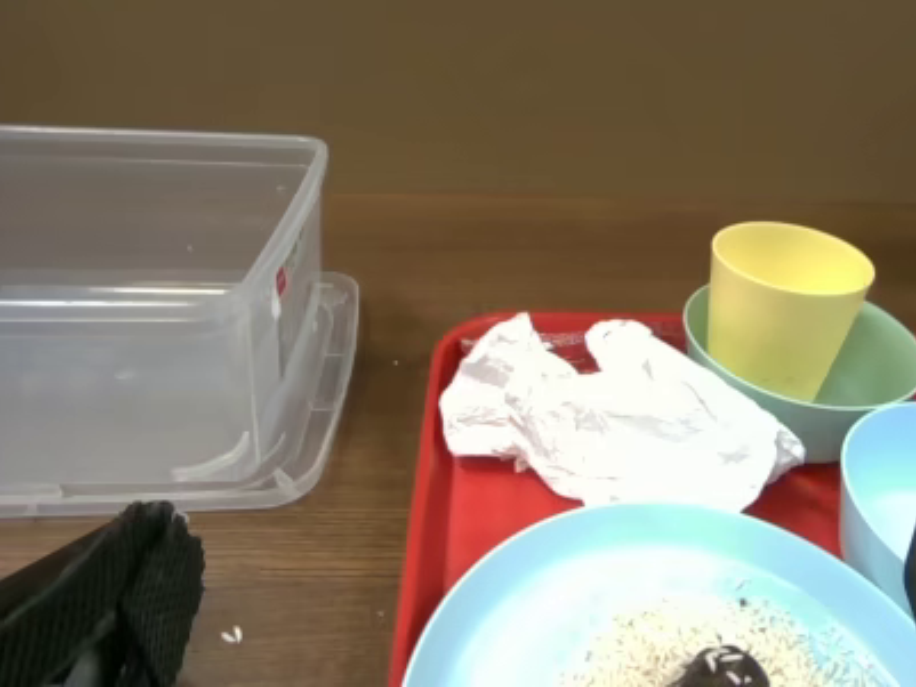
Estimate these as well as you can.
Prompt: Of the two upright gridlines in a rule-of-thirds overlay, which one, right or left, is closer to the pale green small bowl located at x=880, y=368?
Response: Right

Prompt: Suppose a robot must pull the white napkin located at x=636, y=432, not push it, so it ends up further off-centre in the image. Which side of the white napkin located at x=636, y=432 should the gripper hold, right or left?
Response: Right

Prompt: Would it be wrong to say the gripper is to the left of the yellow cup in the wrist camera image?
Response: No

Prompt: If the yellow cup slid sideways at a constant speed, which way, right or left, would get it out of the photo sooner?
Response: Right

